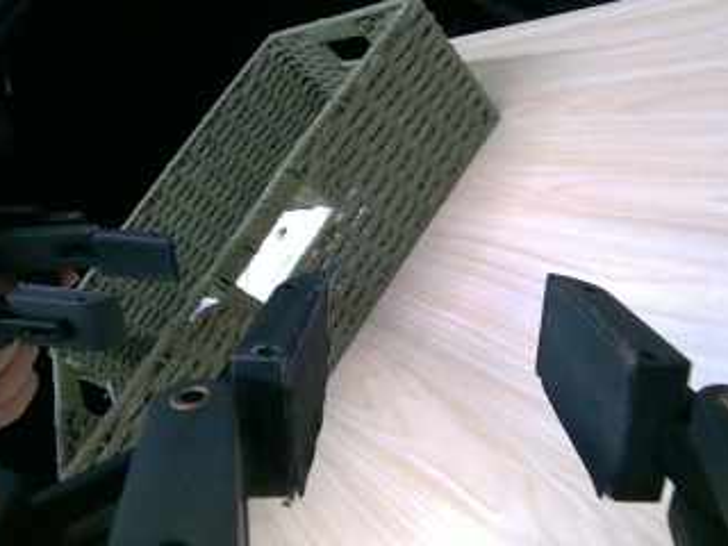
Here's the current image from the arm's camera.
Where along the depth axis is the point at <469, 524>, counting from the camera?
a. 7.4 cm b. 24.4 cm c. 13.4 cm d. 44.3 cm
b.
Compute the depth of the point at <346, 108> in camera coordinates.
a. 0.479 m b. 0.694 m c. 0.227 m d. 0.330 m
d.
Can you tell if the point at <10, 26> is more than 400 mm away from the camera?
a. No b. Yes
b.
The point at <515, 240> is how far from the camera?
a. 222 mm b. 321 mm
b.
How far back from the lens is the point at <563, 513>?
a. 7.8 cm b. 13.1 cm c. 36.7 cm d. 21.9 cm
d.
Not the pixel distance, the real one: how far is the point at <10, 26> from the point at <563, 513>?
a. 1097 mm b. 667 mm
a.
